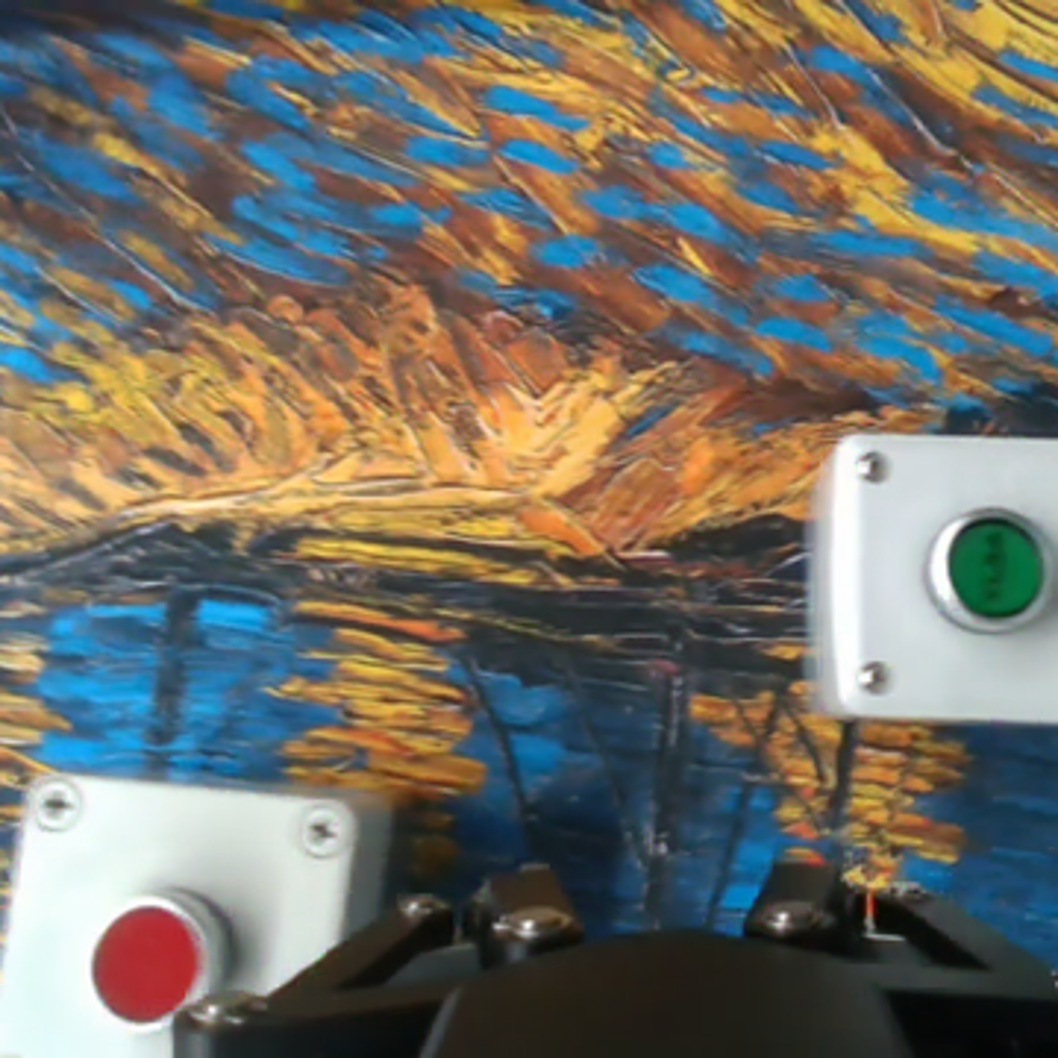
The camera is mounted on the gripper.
Point to a green-button box. It may not be in the frame, in which case answer "n/a". -> column 968, row 577
Give me the depth of the red-button box at column 183, row 924. Measure in centimetres. Digits only. It may not be in the frame, in which case answer "n/a". -> 28.4
